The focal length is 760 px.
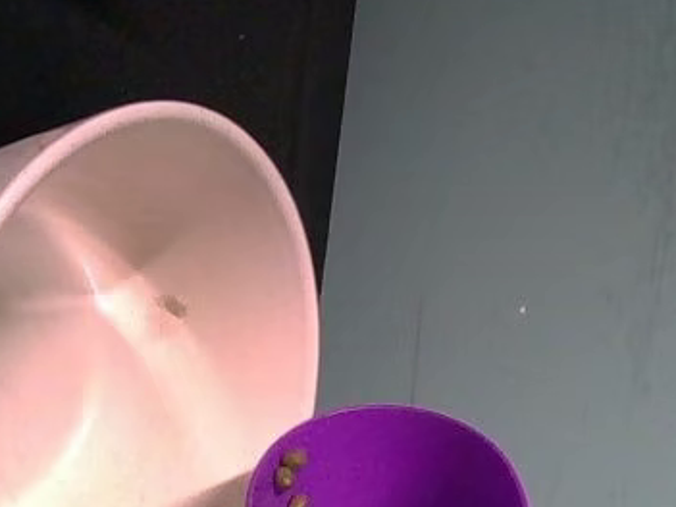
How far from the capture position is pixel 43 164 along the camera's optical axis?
130 mm

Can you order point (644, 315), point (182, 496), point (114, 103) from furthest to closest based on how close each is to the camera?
point (644, 315), point (114, 103), point (182, 496)

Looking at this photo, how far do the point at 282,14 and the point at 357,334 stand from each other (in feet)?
1.355

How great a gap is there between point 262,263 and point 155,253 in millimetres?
33

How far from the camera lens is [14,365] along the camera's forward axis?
0.208m

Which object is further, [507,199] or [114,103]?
[507,199]

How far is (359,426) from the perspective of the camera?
159 mm

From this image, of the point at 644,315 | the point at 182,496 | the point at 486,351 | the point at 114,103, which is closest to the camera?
the point at 182,496

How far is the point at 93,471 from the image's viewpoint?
224 mm

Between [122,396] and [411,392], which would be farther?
[411,392]

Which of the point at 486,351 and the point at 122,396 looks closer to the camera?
the point at 122,396

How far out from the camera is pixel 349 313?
28.21 inches

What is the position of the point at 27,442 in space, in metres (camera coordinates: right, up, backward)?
(-0.088, -0.054, -0.213)

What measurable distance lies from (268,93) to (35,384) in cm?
17.3

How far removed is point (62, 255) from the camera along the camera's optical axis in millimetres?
216

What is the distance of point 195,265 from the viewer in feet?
0.733

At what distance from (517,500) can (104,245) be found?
13.7cm

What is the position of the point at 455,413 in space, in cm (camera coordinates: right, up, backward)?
(10.2, -14.0, -66.2)

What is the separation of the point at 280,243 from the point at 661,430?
1.591ft

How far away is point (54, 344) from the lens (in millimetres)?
220

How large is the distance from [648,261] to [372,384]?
0.261 metres

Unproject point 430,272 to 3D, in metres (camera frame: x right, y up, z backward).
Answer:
(0.083, -0.018, -0.687)

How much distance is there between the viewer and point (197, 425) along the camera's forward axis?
0.231m
